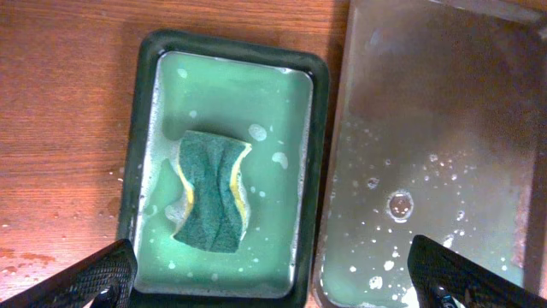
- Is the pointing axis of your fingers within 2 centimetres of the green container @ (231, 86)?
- No.
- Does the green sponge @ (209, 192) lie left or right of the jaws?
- It's left for the green sponge @ (209, 192).
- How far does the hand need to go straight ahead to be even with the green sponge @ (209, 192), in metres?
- 0.160 metres along the approach axis.
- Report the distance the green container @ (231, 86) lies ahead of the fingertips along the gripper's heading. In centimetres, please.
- Around 23.9 centimetres forward.
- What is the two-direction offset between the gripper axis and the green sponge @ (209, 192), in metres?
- Go 0.064 metres left and 0.083 metres down.
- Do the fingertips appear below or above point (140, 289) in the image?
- The fingertips appear above point (140, 289) in the image.
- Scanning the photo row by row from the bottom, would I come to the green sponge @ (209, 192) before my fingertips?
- No.
